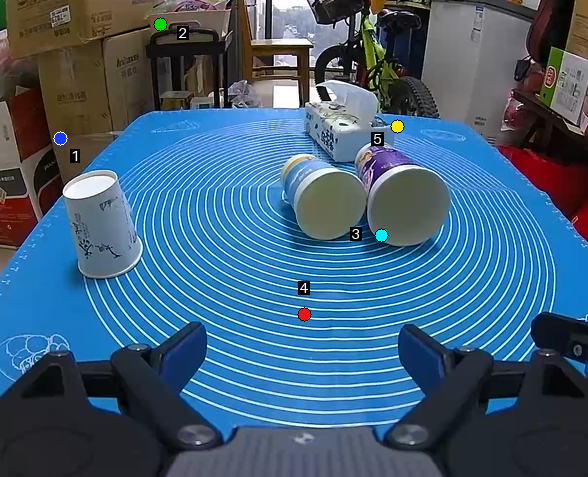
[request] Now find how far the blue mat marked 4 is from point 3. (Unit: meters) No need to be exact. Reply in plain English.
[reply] Roughly 0.11 m in a straight line.
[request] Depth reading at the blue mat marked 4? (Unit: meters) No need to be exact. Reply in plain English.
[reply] Looks like 0.27 m.
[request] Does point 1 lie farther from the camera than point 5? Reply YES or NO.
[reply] YES.
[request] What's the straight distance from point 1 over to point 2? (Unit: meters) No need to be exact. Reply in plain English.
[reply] About 0.41 m.
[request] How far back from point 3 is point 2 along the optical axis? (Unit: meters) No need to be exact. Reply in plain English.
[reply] Estimated 0.41 m.
